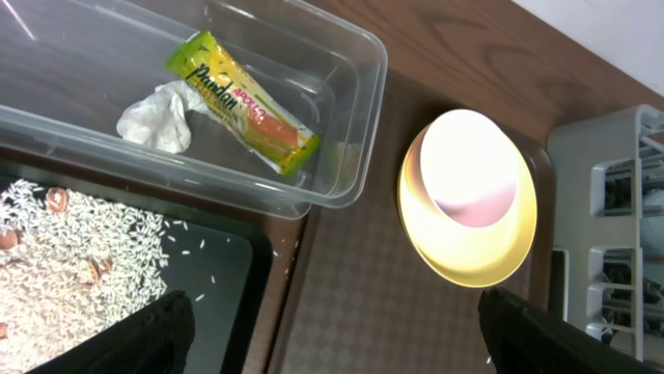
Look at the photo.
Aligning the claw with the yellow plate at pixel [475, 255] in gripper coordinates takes 15.6 centimeters right and 15.9 centimeters down.
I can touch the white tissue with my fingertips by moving 13.4 centimeters left, 0.4 centimeters up and 17.0 centimeters forward.
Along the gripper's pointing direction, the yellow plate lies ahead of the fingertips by 23.2 centimeters.
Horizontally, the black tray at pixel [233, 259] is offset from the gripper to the left.
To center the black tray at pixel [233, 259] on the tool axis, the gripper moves 8.6 centimeters left and 10.9 centimeters down.
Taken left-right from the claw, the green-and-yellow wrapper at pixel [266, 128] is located 6.0 centimeters left.
